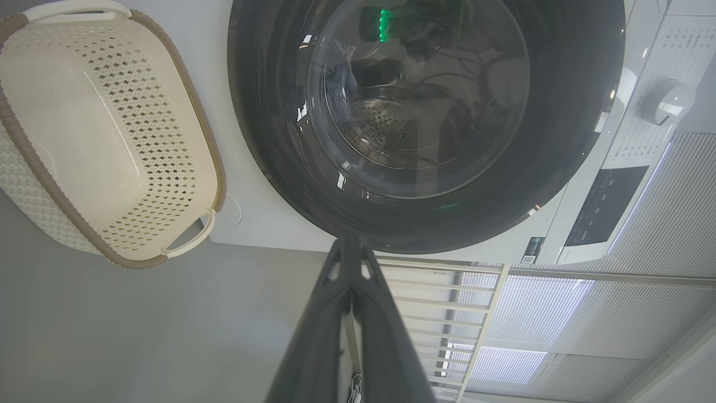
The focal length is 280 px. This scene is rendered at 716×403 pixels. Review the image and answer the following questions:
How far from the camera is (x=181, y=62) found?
34.8cm

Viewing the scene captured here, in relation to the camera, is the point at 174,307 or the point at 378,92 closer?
the point at 378,92

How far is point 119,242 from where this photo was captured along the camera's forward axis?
355 mm

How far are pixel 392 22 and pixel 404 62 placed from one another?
4.8 centimetres

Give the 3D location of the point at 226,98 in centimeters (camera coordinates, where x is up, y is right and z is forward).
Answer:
(13.8, -18.7, 37.9)

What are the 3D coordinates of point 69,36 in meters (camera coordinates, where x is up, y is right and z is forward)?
(0.160, -0.288, 0.249)

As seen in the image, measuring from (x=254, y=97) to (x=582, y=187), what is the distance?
1.493 ft

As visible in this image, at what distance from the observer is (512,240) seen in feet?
1.434

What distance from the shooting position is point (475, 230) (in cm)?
39.3

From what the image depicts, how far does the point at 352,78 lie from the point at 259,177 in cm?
21.6

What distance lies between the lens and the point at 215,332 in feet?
2.021

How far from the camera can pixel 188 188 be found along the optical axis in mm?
432

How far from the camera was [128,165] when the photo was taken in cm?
41.5

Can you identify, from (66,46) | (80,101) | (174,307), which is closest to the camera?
(66,46)

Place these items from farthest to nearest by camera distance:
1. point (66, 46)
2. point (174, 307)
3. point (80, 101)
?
point (174, 307), point (80, 101), point (66, 46)

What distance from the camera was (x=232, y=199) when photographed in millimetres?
487

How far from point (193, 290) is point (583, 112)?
70.0 centimetres

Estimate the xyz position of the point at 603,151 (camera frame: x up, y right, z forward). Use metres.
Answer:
(0.057, 0.313, 0.336)

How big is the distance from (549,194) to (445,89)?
0.191 meters

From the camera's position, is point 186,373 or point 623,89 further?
point 186,373

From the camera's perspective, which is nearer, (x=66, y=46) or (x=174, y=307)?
(x=66, y=46)

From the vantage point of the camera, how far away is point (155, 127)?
1.303ft

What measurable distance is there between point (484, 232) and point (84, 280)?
21.88 inches
